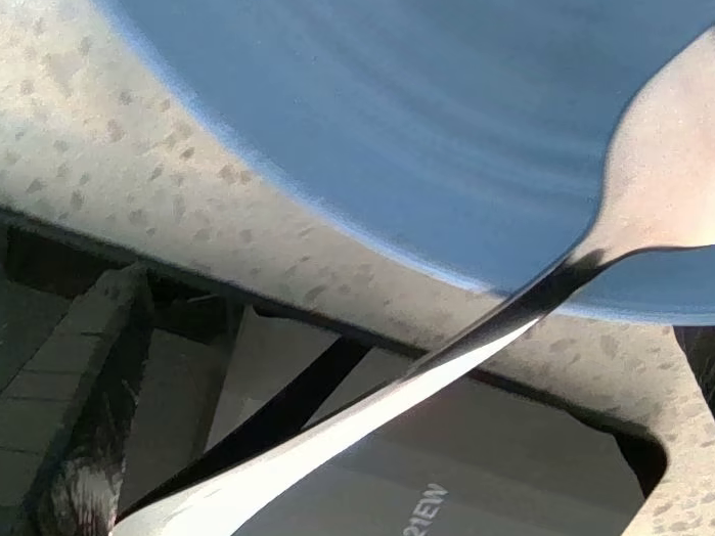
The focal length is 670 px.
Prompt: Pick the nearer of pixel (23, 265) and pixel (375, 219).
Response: pixel (375, 219)

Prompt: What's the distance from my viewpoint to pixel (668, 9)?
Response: 11.1 centimetres

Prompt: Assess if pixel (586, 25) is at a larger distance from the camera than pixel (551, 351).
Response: no

